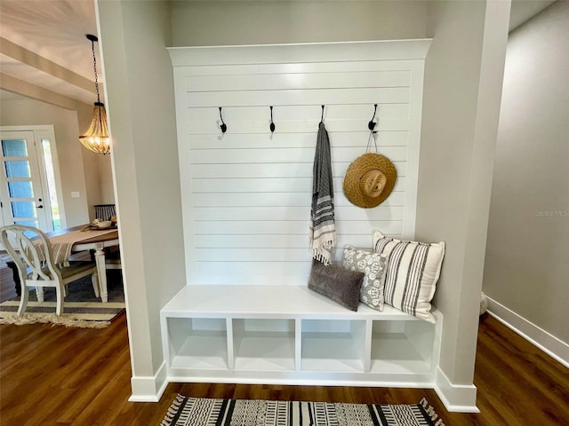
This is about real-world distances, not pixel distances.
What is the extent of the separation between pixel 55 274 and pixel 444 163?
3500 mm

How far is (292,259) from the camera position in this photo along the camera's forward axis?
2064 mm

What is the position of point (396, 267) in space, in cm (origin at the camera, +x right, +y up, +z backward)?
(73, -36, -171)

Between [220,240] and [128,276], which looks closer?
[128,276]

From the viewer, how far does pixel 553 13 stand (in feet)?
6.22

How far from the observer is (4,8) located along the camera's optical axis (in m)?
2.11

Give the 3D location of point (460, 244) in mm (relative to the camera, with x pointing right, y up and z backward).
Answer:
(967, -173, -1434)

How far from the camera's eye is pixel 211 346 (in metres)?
1.96

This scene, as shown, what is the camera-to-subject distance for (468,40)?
1.37m

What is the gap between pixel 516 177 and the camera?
2.23 metres

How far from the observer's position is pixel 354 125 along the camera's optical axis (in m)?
1.90

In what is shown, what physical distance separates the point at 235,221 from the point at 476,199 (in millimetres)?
1554

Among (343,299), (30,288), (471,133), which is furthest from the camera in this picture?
(30,288)

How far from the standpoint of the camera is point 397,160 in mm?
1923

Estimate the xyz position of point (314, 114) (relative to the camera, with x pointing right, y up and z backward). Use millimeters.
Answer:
(217, 717, -1910)

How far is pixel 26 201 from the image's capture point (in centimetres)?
480

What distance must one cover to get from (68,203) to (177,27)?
4411 millimetres

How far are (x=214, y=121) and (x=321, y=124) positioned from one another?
2.59ft

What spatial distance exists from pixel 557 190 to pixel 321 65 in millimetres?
1949

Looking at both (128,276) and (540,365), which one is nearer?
(128,276)

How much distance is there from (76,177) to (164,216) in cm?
419

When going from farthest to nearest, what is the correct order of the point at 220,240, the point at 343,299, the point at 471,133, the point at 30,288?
1. the point at 30,288
2. the point at 220,240
3. the point at 343,299
4. the point at 471,133

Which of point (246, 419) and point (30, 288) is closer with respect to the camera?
point (246, 419)
